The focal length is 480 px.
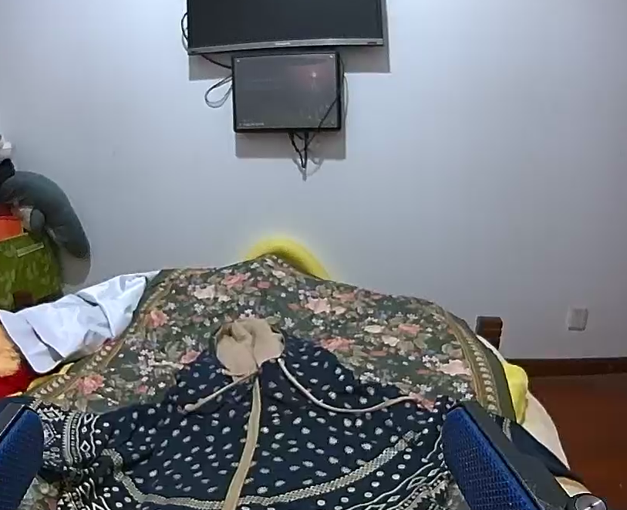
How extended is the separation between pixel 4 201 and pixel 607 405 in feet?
8.45

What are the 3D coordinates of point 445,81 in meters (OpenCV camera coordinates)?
(0.509, -0.642, 1.649)

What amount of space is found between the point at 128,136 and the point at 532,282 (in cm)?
176.3

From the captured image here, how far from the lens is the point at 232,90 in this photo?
1.67 metres

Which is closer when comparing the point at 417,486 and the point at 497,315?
the point at 417,486

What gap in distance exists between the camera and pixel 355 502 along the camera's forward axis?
1.461 feet

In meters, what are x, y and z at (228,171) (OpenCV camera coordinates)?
(-0.328, -0.328, 1.819)

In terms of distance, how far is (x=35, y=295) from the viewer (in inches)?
67.99

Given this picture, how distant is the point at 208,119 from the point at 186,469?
149.6cm

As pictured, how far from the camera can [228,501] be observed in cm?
44.3

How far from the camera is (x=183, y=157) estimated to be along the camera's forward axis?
71.67 inches

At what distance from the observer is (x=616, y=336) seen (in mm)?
1798

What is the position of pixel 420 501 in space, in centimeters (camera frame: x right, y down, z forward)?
(11.7, 24.7, 42.8)

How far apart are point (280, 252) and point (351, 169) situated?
1.391 feet

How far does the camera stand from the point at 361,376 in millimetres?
695

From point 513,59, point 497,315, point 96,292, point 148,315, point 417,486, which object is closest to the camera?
point 417,486

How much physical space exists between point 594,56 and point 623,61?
152 mm

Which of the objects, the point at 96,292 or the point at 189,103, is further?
the point at 189,103

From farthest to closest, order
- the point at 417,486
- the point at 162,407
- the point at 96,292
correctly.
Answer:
the point at 96,292 → the point at 162,407 → the point at 417,486

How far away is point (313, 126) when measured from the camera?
166.9 centimetres

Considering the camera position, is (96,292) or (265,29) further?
(265,29)

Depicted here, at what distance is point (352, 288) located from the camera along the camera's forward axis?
113.2cm

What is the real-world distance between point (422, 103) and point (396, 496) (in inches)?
59.42
